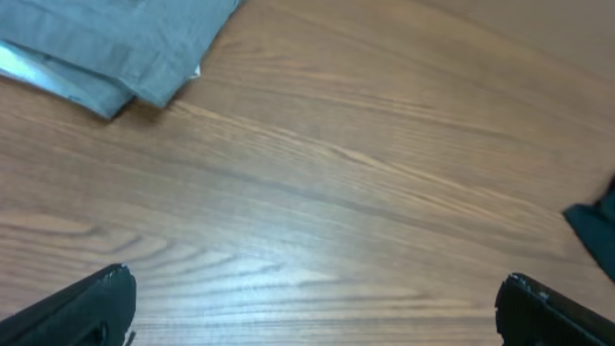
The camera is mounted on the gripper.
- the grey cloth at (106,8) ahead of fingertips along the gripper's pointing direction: 34.8 centimeters
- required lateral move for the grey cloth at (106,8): left
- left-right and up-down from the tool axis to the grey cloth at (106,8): 22.0 centimeters left, 3.1 centimeters up
